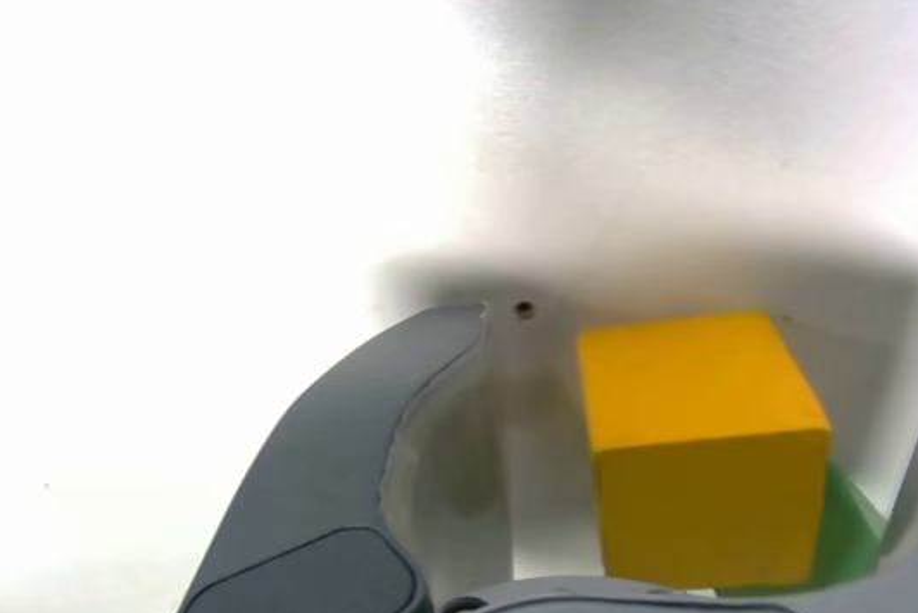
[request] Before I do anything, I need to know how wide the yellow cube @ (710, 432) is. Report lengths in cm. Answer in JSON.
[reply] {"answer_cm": 4}
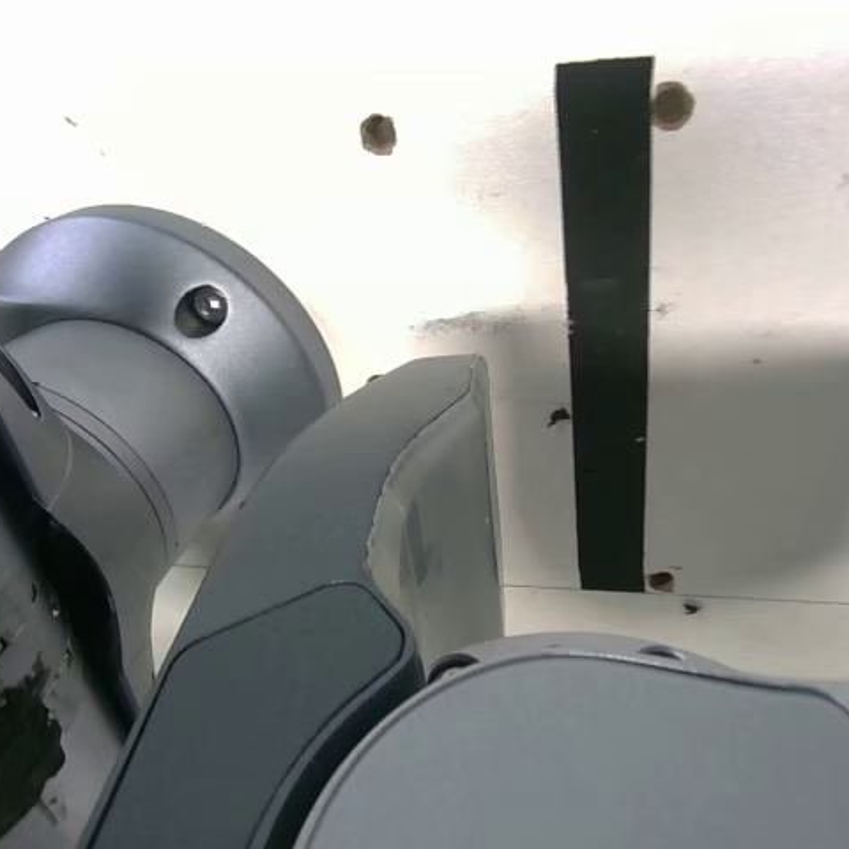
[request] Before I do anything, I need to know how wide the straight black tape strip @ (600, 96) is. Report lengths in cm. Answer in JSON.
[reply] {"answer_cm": 2}
